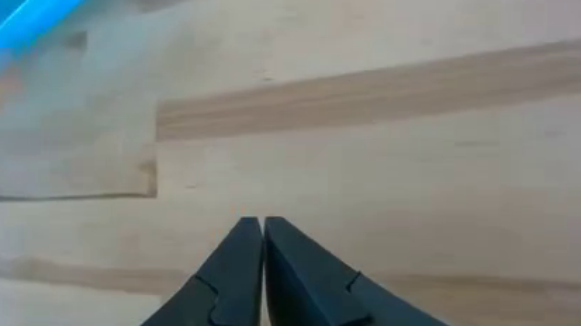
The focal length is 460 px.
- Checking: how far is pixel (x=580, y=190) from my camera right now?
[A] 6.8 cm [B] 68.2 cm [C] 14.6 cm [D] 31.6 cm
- C
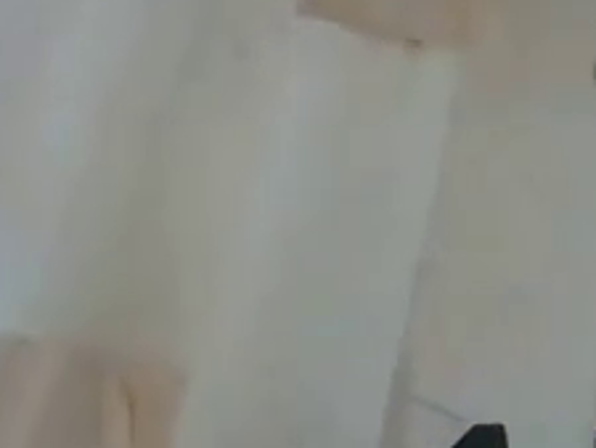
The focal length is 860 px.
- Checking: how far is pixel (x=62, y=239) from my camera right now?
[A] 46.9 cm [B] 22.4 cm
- B
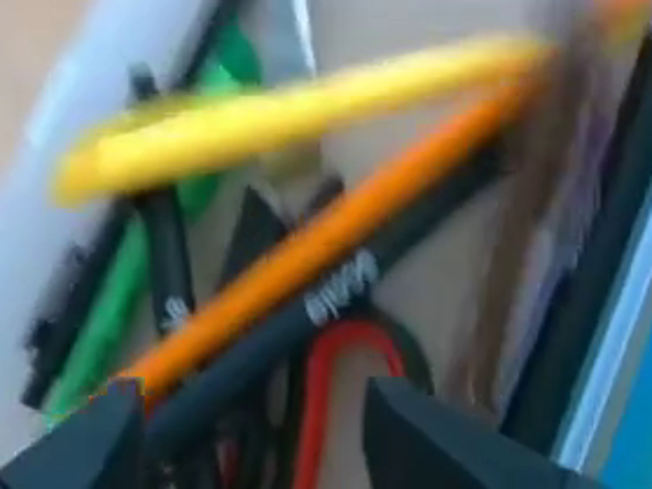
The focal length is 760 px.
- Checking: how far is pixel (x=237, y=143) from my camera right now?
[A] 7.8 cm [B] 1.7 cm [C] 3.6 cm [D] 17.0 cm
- D
